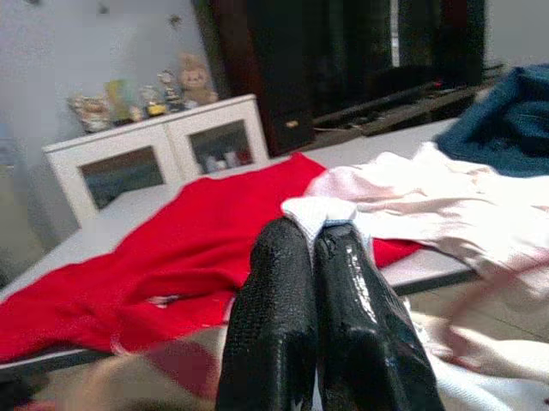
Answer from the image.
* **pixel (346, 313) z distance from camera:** 61 millimetres.
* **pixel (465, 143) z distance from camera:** 625 millimetres.
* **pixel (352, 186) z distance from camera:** 466 millimetres.
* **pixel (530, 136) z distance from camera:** 568 millimetres.
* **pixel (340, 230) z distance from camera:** 85 millimetres.
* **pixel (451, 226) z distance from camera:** 378 millimetres.
